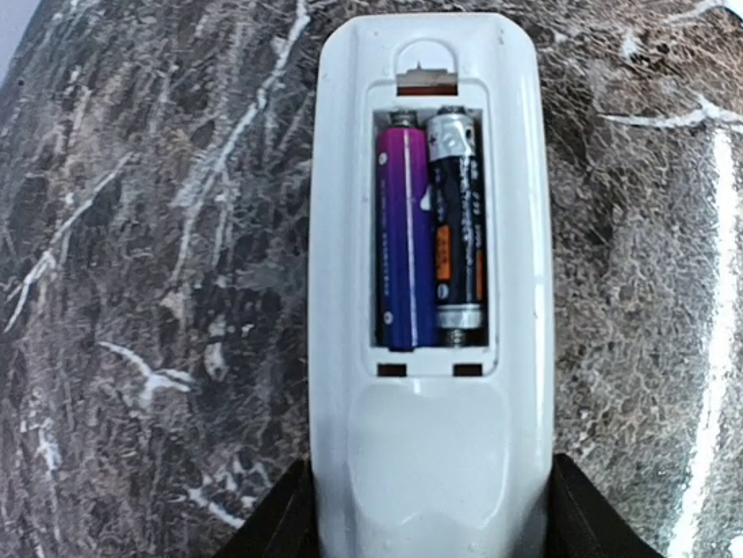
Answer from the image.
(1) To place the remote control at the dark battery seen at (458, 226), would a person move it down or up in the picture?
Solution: up
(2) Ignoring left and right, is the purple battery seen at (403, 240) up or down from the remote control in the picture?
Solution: up
